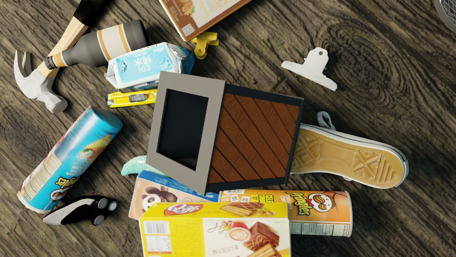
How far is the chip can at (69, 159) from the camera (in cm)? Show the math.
Edges: (109, 112), (27, 207)
Real size parallel to the image plane ≈ 24.1 cm
Size in pixels = √((109 - 27)² + (207 - 112)²) = 125 px
Focal length ≈ 330 px
Distance = focal length · real size / size in pixels = 330 · 24.1 / 125 = 63.6 cm
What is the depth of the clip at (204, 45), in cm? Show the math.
Edges: (194, 51), (217, 36)
Real size parallel to the image plane ≈ 4.9 cm
Size in pixels = √((217 - 194)² + (51 - 36)²) = 27 px
Distance = focal length · real size / size in pixels = 330 · 4.9 / 27 = 59.9 cm
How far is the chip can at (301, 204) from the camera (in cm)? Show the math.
Edges: (218, 200), (351, 204)
Real size parallel to the image plane ≈ 22.9 cm
Size in pixels = √((351 - 218)² + (204 - 200)²) = 133 px
Distance = focal length · real size / size in pixels = 330 · 22.9 / 133 = 56.8 cm
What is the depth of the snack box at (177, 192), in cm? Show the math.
Edges: (137, 175), (217, 201)
Real size parallel to the image plane ≈ 15.4 cm
Size in pixels = √((217 - 137)² + (201 - 175)²) = 84 px
Distance = focal length · real size / size in pixels = 330 · 15.4 / 84 = 60.5 cm
